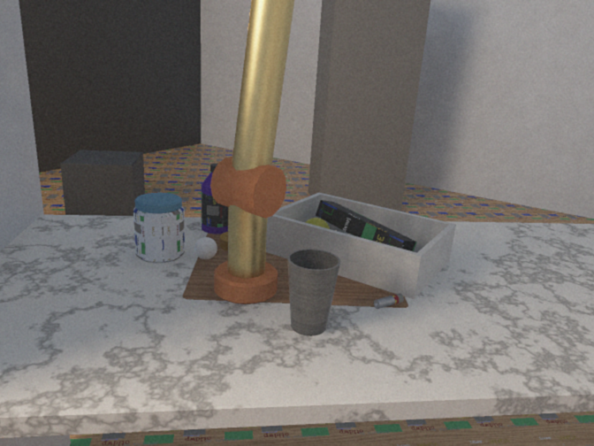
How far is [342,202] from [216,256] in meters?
0.30

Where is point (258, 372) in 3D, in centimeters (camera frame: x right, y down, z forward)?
(-4.6, 17.8, 57.6)

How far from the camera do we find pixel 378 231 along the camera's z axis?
87.8 cm

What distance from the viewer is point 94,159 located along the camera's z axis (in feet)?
8.70

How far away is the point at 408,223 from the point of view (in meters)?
0.95

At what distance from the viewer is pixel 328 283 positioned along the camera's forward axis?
62.9cm

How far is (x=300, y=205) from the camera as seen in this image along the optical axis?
98.5 cm

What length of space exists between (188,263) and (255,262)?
18.0cm

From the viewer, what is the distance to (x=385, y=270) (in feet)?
2.59

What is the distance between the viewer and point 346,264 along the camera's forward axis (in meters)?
0.83

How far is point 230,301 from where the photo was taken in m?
0.72

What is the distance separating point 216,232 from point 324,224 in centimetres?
22.7

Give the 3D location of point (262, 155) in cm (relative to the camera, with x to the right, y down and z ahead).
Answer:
(-4.9, -9.5, 67.8)

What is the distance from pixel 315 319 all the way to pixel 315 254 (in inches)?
3.55

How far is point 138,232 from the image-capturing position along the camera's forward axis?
82.9 cm

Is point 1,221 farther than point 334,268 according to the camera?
Yes

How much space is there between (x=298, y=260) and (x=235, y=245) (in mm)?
105

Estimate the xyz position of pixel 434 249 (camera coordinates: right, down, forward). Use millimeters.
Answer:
(231, 45, 814)

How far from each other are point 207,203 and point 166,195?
0.12 meters
